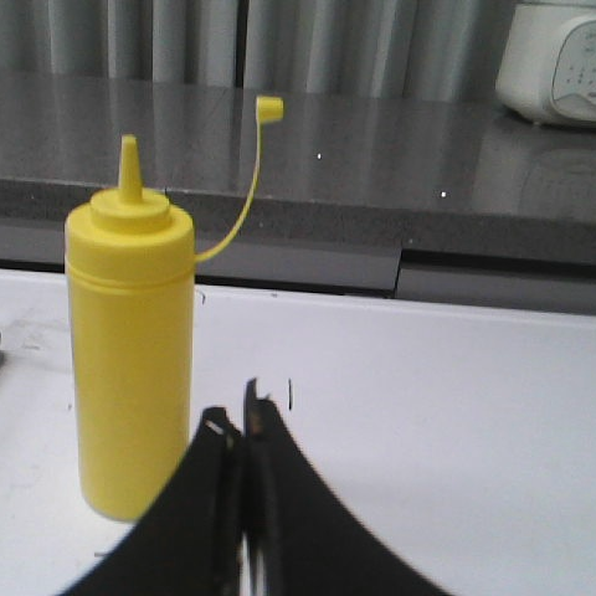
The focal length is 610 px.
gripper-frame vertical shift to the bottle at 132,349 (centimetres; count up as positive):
-6.1
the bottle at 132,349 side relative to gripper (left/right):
left
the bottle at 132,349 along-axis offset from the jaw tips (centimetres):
16.3
